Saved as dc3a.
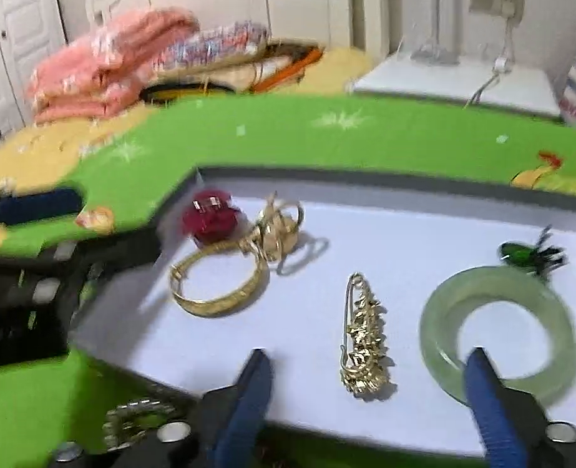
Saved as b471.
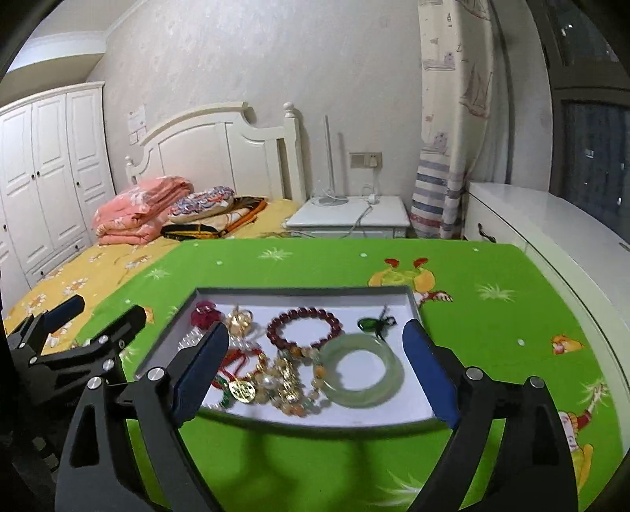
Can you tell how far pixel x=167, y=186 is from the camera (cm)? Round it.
129
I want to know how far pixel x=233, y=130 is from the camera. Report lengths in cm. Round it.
124
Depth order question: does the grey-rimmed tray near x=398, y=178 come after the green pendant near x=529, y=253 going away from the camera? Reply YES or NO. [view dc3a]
YES
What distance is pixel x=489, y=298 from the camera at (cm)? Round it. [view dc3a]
18
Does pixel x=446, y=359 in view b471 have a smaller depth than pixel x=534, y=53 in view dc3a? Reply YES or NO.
YES
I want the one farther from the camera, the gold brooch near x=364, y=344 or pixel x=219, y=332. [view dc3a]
pixel x=219, y=332
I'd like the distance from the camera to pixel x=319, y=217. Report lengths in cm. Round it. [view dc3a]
27
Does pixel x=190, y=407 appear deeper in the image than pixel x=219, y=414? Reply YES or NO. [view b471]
NO
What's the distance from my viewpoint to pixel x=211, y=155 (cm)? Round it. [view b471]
135
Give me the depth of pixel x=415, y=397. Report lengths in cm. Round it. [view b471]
18
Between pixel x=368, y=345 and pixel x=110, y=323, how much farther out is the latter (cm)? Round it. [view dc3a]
4
